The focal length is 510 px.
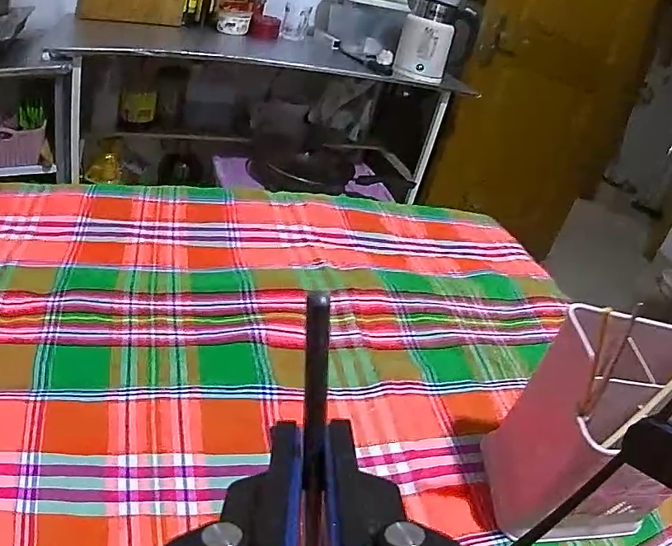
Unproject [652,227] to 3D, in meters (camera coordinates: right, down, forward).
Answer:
(2.324, -0.364, 3.201)

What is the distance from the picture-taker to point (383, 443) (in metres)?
0.349

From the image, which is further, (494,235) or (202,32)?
(202,32)

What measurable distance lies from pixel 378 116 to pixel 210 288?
1460 millimetres

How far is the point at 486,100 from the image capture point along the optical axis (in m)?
1.541

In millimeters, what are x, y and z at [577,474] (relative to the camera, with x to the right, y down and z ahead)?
(146, 117, 261)

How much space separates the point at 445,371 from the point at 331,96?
1.294m

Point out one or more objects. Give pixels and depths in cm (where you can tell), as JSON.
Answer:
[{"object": "table", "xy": [2, 364], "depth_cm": 30.4}, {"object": "thin black chopstick", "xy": [317, 355]}]

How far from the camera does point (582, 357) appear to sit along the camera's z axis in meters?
0.271

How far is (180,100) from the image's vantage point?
1.427 metres

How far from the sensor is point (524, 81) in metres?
1.549

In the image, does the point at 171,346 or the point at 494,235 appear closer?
the point at 171,346

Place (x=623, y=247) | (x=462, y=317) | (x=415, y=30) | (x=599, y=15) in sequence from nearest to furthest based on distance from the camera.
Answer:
(x=462, y=317), (x=415, y=30), (x=599, y=15), (x=623, y=247)

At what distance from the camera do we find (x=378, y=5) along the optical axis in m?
1.336

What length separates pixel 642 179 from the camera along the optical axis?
3388mm

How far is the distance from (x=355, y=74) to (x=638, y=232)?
107.71 inches

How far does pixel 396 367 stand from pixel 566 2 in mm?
1578

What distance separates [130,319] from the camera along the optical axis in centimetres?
37.5
